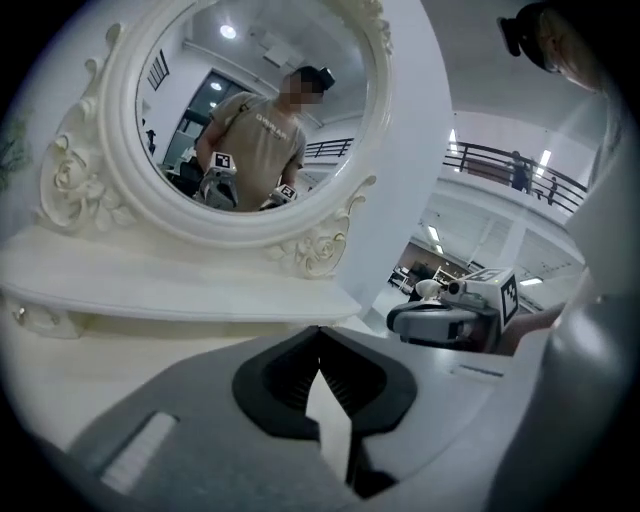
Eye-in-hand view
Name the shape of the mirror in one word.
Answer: Round
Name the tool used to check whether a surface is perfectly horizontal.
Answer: A spirit level
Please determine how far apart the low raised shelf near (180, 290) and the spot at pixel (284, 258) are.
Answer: Around 8.3 inches.
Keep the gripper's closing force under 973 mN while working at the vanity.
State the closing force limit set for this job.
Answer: 973 mN
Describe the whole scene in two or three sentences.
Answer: A gripper with dark jaws holds a thin white piece in front of a white vanity with an ornate, flower-carved mirror. The mirror reflects a person in a T-shirt and cap, and another gripper with a black-and-white marker is on the right. Behind it is a bright indoor space with an upper level and a dark railing.
